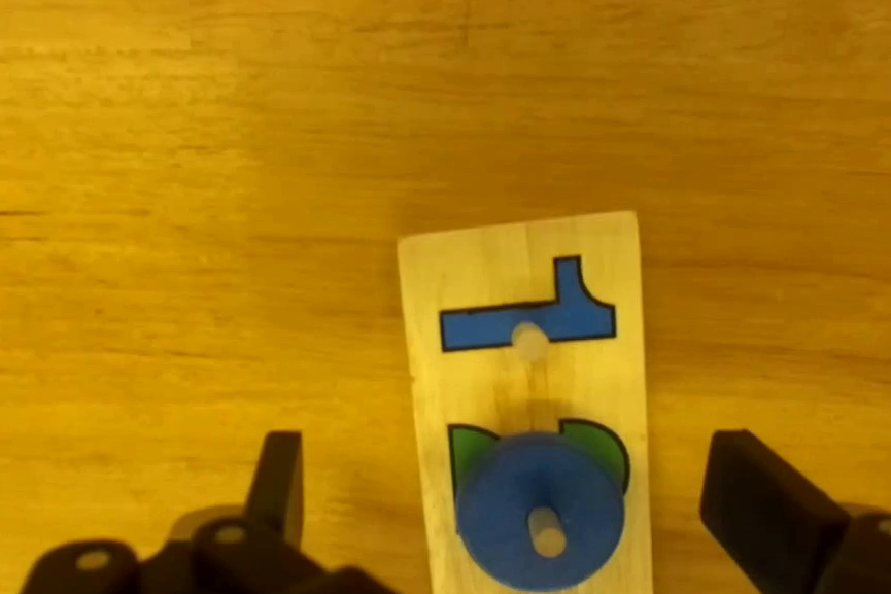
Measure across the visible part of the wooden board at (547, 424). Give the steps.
Real size ≈ 5.7 cm
Endpoints: (416, 438), (647, 415)
Apparent size = √((647 - 416)² + (438 - 415)²) = 232 px
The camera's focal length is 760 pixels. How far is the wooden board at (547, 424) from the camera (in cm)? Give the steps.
Depth = focal length · real size / apparent size = 760 · 5.7 / 232 = 18.7 cm
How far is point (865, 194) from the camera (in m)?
0.172
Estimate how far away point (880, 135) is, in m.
0.169
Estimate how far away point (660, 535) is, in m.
0.194
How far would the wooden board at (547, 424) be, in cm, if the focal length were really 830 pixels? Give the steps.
Depth = focal length · real size / apparent size = 830 · 5.7 / 232 = 20.4 cm
